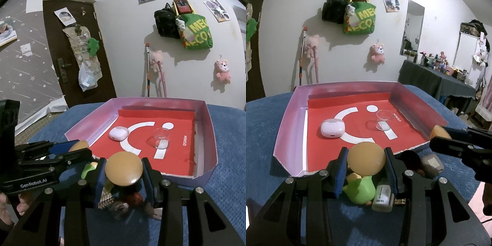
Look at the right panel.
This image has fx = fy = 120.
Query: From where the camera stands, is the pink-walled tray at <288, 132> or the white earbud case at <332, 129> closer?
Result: The pink-walled tray
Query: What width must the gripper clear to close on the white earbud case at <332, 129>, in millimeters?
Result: 52mm
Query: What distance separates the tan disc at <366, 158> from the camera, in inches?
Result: 4.3in
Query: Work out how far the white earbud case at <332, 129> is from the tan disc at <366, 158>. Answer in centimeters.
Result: 13.8cm
